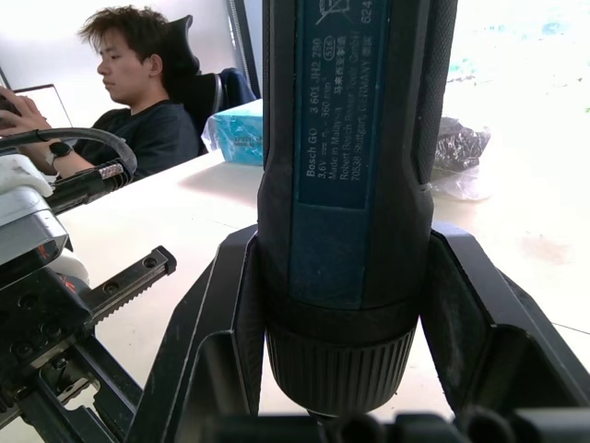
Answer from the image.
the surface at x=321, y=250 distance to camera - 0.069 m
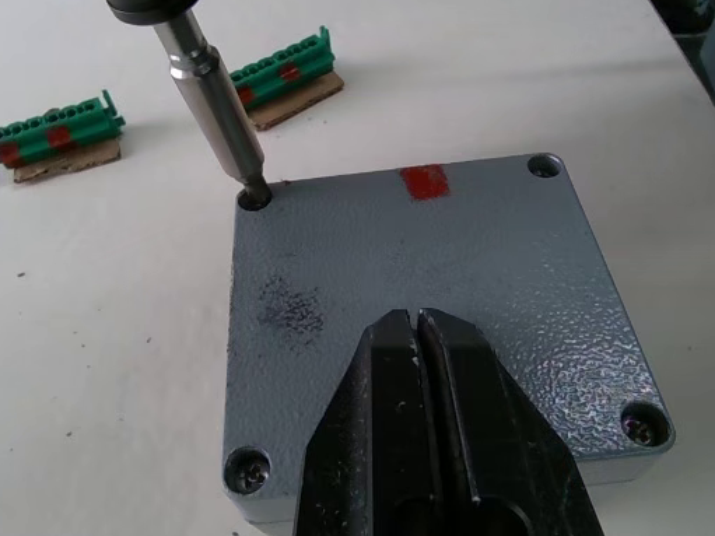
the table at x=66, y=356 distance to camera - 0.168 m
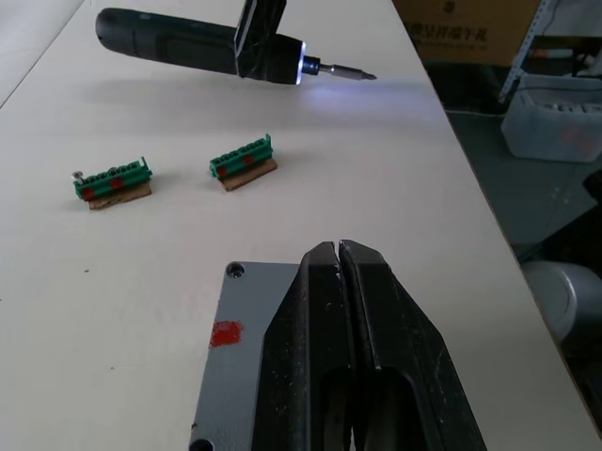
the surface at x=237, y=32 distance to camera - 0.280 m
